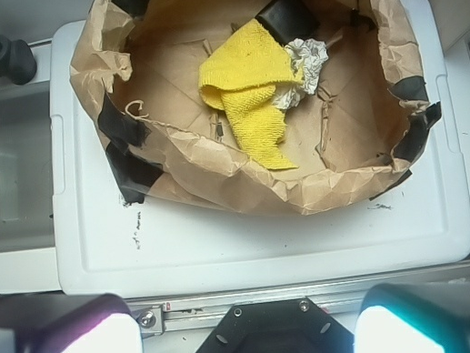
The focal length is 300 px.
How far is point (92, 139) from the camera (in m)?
0.317
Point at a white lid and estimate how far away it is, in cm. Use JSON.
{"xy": [234, 247], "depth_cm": 30.7}
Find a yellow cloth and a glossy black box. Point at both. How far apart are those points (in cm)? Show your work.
Yellow cloth: at (251, 92), depth ≈ 27.2 cm
Glossy black box: at (288, 15), depth ≈ 28.1 cm
Gap in the image plane ≈ 8.9 cm
Depth gap = 28.1 - 27.2 = 0.9 cm
Distance = sqrt(gap in the image plane^2 + depth gap^2) = sqrt(8.9^2 + 0.9^2) = 8.9 cm
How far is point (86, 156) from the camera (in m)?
0.316
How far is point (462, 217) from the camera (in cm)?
30.4
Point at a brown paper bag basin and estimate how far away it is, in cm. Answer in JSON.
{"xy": [226, 171], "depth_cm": 18.8}
